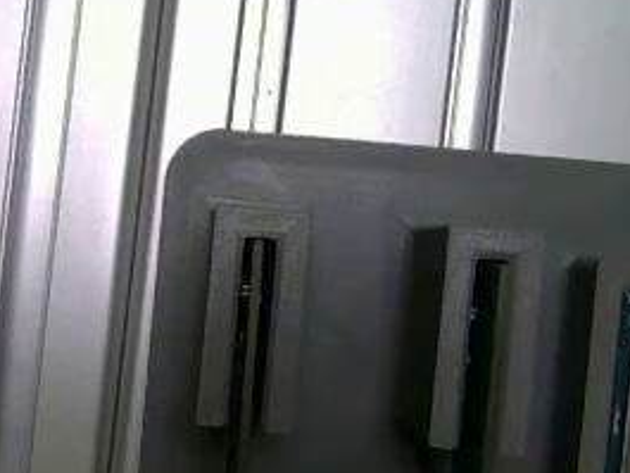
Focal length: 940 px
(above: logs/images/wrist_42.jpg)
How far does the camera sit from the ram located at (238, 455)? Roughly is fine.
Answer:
152 millimetres
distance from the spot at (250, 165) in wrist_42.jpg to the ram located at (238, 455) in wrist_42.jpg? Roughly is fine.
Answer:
51 millimetres
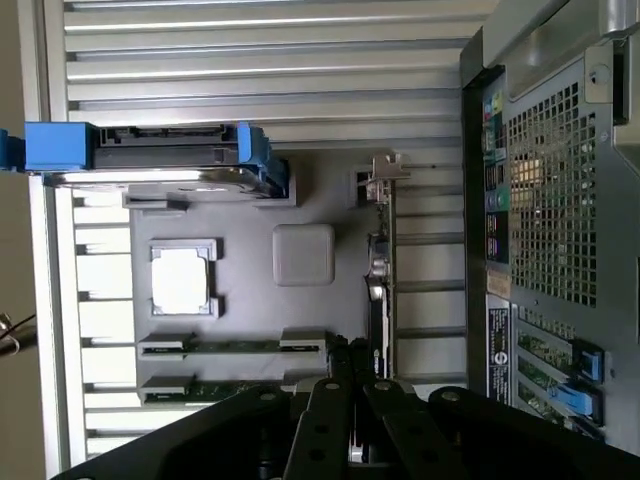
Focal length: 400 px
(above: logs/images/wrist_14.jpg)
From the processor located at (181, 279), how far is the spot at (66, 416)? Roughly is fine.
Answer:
167 millimetres
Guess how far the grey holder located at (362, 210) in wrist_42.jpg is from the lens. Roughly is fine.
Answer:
172 millimetres
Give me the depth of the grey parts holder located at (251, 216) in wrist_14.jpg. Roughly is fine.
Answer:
315 millimetres
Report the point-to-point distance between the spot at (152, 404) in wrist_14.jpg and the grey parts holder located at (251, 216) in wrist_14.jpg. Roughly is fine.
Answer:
163 millimetres
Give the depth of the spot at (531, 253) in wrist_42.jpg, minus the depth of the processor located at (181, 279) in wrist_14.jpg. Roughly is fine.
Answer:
-150 millimetres
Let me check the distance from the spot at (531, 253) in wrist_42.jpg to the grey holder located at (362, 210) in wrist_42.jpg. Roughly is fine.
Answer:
31 millimetres
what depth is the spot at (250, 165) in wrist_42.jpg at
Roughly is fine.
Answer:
169 millimetres
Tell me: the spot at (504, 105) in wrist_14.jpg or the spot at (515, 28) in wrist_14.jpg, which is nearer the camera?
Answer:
The spot at (515, 28) in wrist_14.jpg
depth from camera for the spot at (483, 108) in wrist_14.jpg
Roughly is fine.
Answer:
305 millimetres
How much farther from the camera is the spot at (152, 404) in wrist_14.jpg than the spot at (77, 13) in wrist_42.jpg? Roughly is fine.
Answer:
125 millimetres
